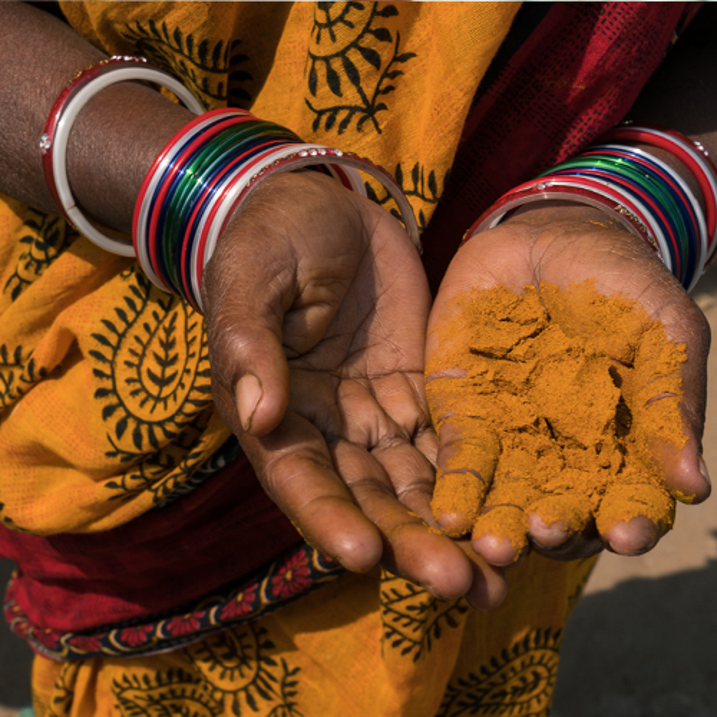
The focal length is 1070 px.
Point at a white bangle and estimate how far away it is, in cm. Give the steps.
Pixel: (65, 129)
Endpoints: (66, 215), (134, 58)
Span in pixels = √((134 - 66)² + (215 - 58)²) = 171 px
Physical span ≈ 6.3 cm
Distance from the camera = focal length · physical span / span in pixels = 1070 · 6.3 / 171 = 39.4 cm
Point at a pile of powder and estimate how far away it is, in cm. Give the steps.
Pixel: (552, 410)
Endpoints: (435, 491), (681, 344)
Span in pixels = √((681 - 435)² + (491 - 344)²) = 287 px
Physical span ≈ 10.0 cm
Distance from the camera = focal length · physical span / span in pixels = 1070 · 10.0 / 287 = 37.3 cm
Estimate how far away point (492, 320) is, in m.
0.398
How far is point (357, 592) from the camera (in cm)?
44.8
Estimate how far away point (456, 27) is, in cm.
37.7
